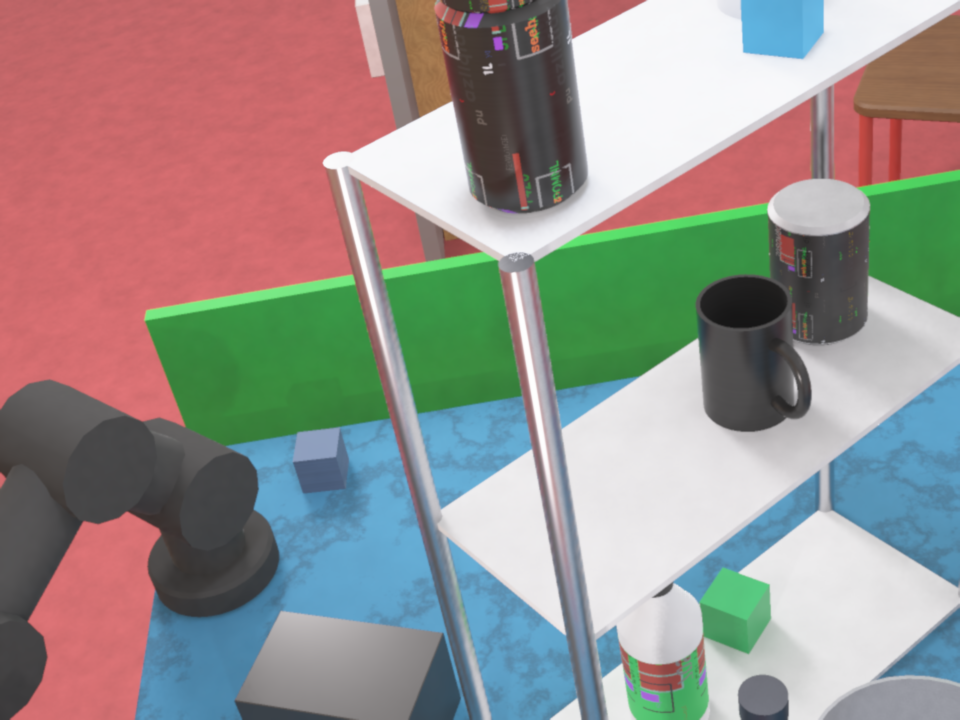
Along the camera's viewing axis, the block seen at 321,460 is 1.46 metres out.
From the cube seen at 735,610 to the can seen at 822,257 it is 0.35 metres.
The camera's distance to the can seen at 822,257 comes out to 1.02 metres.
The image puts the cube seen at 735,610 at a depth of 1.20 metres.
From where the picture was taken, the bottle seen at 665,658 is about 1.10 metres away.
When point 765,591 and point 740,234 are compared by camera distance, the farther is point 740,234.
